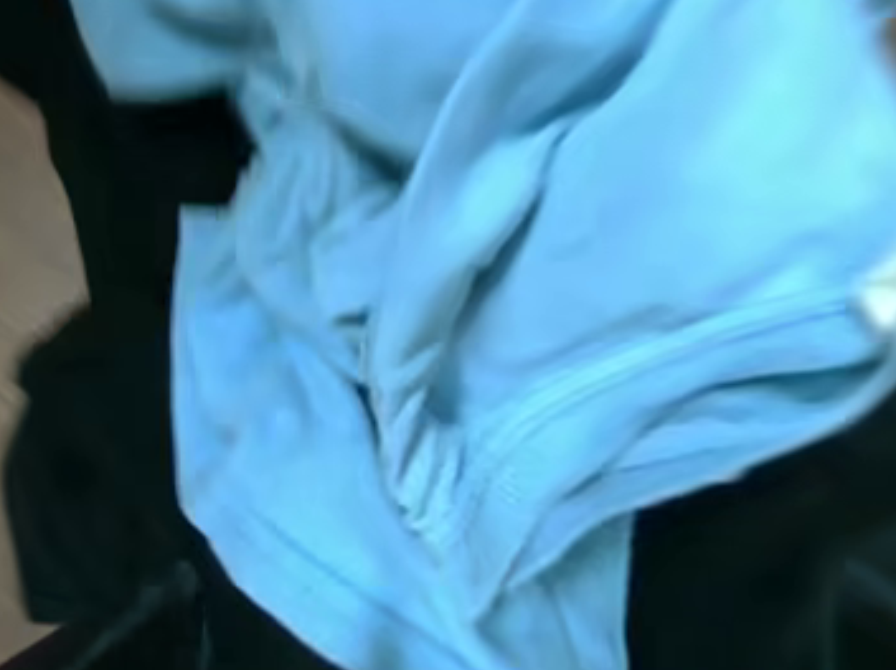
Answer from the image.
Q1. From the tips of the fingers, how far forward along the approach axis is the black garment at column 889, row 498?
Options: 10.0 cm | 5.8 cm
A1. 10.0 cm

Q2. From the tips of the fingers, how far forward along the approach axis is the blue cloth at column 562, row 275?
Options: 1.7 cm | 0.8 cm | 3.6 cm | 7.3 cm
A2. 7.3 cm

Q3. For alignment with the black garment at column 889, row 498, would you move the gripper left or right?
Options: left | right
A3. right

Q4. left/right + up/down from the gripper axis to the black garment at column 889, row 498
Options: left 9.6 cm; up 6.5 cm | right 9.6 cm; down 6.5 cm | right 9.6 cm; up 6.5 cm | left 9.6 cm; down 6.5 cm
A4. right 9.6 cm; down 6.5 cm

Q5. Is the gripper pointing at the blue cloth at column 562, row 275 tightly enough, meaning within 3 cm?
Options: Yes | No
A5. Yes

